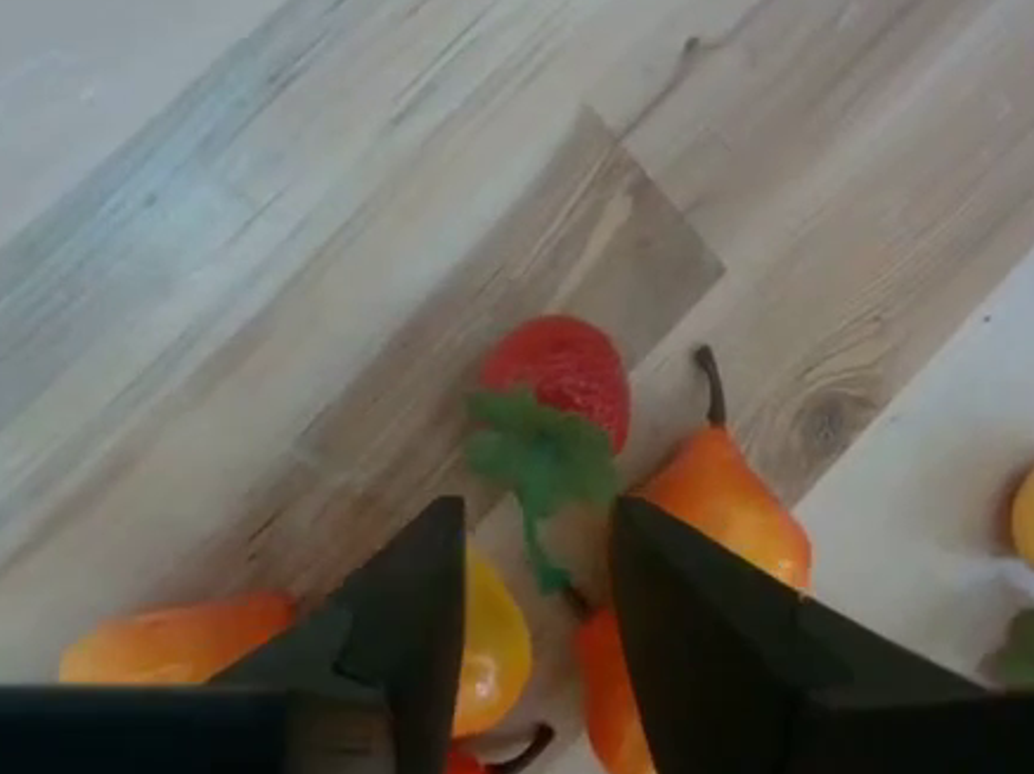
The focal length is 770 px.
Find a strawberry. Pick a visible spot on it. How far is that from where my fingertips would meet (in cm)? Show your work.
Where the fingertips would meet: pixel (551, 529), depth ≈ 11.0 cm
Strawberry: pixel (552, 382), depth ≈ 12.4 cm
Ahead = object depth - fingertip depth = 12.4 - 11.0 = 1.4 cm
Right of the fingertips ≈ 0.1 cm
Down from the fingertips ≈ -2.1 cm
Distance = sqrt(ahead^2 + right^2 + down^2) = sqrt(1.4^2 + 0.1^2 + (-2.1)^2) = 2.5 cm
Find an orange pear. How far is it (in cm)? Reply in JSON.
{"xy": [727, 495], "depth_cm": 12.5}
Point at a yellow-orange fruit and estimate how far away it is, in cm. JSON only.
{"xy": [505, 630], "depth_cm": 11.9}
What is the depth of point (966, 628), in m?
0.16
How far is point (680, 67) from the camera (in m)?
0.14
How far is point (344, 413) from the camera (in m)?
0.14
